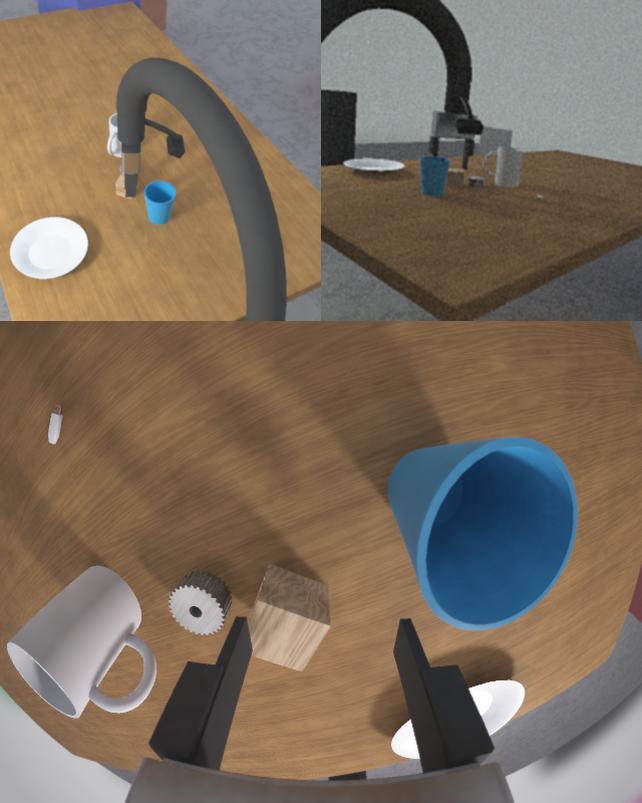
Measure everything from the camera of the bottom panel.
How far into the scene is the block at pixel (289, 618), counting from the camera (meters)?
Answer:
approximately 0.142 m
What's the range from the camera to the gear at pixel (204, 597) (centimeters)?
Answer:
approximately 16.1 cm
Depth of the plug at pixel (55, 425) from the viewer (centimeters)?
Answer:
approximately 11.5 cm
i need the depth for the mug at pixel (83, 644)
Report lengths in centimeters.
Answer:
approximately 12.2 cm
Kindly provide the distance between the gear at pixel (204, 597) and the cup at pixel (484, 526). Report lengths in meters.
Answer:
approximately 0.169 m
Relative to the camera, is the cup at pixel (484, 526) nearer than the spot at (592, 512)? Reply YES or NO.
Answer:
YES
